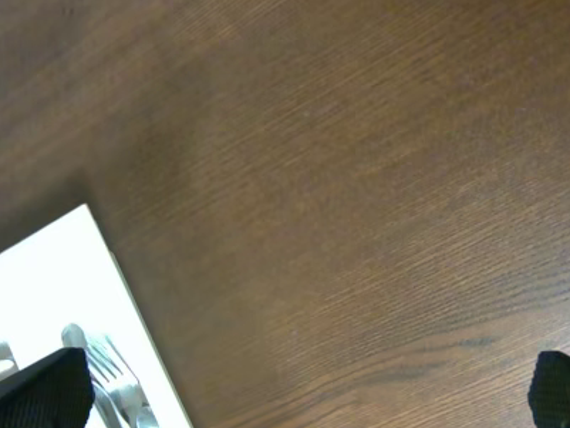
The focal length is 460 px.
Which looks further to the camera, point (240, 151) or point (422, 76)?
point (240, 151)

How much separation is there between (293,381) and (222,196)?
0.140 m

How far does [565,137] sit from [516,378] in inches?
6.21

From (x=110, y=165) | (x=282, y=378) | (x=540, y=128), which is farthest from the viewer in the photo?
(x=110, y=165)

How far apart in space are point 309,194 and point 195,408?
0.176 m

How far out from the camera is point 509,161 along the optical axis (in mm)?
292

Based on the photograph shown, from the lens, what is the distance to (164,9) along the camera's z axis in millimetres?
353

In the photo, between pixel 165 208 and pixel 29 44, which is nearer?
pixel 165 208

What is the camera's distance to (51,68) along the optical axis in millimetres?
375

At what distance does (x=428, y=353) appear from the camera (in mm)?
302

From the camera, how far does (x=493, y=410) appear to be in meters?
0.292

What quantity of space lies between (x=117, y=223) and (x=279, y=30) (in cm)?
18.9

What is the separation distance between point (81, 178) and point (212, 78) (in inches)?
5.10

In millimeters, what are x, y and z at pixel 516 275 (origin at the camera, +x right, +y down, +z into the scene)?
(150, 39, 290)

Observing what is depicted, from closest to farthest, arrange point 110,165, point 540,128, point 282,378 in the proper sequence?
point 540,128 < point 282,378 < point 110,165

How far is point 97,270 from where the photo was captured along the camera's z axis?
0.304 metres

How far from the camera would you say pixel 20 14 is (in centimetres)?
38.3

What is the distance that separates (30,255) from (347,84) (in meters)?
0.244

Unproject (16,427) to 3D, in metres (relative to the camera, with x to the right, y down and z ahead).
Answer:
(-0.042, 0.034, 0.075)

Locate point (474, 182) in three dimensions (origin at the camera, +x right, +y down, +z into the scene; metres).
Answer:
(0.125, -0.021, 0.297)

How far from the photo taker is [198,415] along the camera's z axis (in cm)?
34.0

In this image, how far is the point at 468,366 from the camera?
29.6 cm
